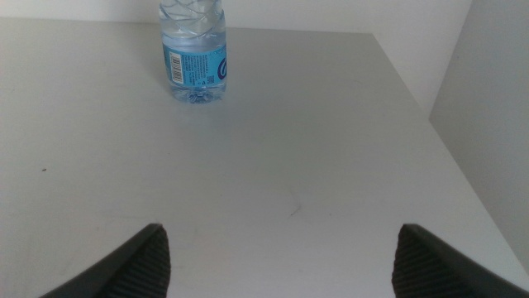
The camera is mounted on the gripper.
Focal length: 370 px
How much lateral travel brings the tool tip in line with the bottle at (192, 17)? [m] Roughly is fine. Just about 0.08 metres left.
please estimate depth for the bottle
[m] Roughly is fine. The depth is 0.36 metres.
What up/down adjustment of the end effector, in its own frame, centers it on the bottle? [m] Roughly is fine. About 0.07 metres up.
